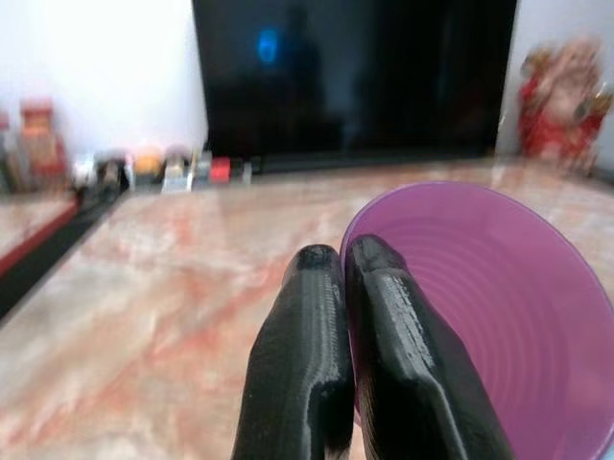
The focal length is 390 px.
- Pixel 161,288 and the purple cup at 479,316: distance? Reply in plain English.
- About 0.381m apart.
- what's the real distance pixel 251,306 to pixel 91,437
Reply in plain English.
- Just about 0.174m.
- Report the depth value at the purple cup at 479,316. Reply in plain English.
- I'd estimate 0.132m.
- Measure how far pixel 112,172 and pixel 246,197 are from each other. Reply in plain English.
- About 0.830m, straight-line.
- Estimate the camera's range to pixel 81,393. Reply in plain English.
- 0.299m or so.
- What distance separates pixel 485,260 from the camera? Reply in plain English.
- About 0.130m.
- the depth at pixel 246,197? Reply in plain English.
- 0.776m from the camera.
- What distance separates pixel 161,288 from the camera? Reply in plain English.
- 0.437m or so.
